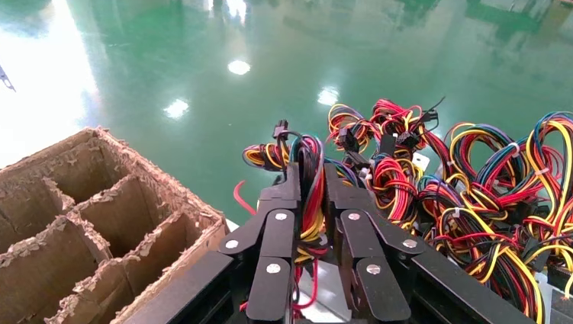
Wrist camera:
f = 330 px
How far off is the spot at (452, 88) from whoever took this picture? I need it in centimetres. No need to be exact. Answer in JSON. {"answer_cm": 219}
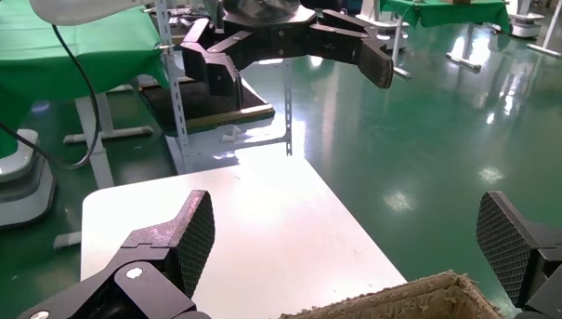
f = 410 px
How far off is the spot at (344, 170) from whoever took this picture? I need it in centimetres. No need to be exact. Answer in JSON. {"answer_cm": 241}
